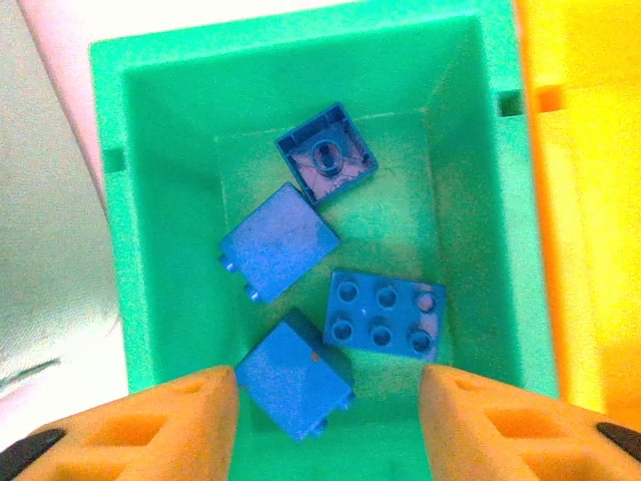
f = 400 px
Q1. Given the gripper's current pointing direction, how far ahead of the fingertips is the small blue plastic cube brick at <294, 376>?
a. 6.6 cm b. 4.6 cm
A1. b.

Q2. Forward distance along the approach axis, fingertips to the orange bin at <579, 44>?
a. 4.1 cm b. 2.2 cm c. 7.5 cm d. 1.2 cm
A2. c.

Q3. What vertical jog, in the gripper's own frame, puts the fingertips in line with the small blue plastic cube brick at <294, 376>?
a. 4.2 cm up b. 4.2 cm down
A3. b.

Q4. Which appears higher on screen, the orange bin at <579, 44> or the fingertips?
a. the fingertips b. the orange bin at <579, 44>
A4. b.

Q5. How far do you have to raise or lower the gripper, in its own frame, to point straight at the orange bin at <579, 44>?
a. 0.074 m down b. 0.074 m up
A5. b.

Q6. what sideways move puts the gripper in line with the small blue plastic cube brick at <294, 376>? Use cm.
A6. 1.2 cm to the left

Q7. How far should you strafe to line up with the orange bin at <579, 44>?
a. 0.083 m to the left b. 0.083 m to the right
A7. b.

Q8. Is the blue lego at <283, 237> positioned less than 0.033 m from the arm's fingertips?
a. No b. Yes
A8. a.

